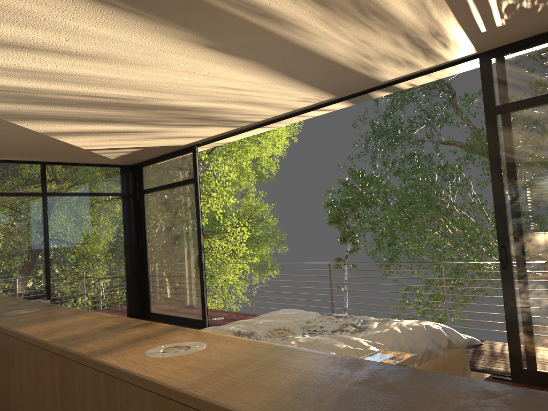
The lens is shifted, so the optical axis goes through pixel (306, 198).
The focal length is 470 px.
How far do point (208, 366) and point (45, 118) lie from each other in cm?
282

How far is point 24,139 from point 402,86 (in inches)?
137

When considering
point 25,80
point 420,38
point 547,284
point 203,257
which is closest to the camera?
point 25,80

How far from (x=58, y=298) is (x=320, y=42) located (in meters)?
6.08

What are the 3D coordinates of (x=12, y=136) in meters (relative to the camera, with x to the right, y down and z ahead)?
(-2.37, -0.50, 3.80)

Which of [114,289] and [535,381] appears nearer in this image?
[535,381]

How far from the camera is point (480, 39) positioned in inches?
125

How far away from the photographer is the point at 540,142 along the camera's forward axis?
3339 mm

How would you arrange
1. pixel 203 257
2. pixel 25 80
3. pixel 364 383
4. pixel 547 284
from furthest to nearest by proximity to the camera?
pixel 203 257 > pixel 547 284 > pixel 25 80 > pixel 364 383

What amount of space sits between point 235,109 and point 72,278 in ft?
14.5

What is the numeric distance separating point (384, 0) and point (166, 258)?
586cm

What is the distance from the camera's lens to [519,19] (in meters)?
2.81

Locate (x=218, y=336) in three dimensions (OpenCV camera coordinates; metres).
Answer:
(-0.23, 0.36, 1.21)

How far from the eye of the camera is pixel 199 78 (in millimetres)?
2814

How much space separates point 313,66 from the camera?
3.05m

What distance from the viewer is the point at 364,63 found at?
3.26 m

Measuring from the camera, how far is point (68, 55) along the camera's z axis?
2004 mm

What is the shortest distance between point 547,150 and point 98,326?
3.05 meters

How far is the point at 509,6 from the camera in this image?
2485 mm

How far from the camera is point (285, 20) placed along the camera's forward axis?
6.76 feet

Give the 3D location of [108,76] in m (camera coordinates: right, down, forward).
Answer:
(-1.02, -0.63, 2.43)

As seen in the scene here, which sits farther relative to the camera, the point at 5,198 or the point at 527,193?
the point at 5,198

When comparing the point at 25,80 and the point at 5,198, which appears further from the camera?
the point at 5,198
